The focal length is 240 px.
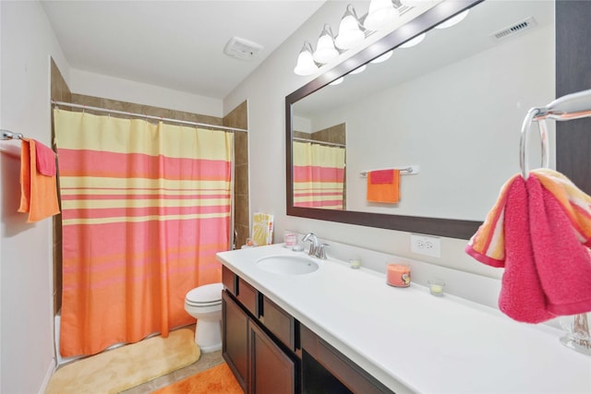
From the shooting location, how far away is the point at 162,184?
81.8 inches

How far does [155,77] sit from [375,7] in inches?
86.4

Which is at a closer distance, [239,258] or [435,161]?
[435,161]

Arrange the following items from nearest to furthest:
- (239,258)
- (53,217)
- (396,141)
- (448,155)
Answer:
(448,155) → (396,141) → (239,258) → (53,217)

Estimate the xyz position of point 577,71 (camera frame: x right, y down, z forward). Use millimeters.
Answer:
(780, -347, 675)

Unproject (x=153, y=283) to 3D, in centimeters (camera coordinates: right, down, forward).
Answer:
(-123, 75, 212)

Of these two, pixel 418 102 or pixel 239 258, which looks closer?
pixel 418 102

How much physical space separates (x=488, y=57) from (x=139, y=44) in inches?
89.0

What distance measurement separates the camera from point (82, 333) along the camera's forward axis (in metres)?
1.83

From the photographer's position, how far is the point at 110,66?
220 cm

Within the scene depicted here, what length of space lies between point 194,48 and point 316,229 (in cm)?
173

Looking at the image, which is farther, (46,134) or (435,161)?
(46,134)

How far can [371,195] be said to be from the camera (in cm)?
125

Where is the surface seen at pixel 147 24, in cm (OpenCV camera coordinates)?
(-102, -119, 168)

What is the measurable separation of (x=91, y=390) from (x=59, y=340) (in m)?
0.52

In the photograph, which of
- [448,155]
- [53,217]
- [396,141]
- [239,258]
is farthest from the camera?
[53,217]

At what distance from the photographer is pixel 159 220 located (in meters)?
2.09

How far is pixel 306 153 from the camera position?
5.54 ft

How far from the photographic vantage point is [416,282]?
104 centimetres

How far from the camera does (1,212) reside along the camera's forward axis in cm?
106

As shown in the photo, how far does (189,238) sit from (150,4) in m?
1.73

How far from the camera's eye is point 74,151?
1812 mm

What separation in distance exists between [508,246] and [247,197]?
2.16 m
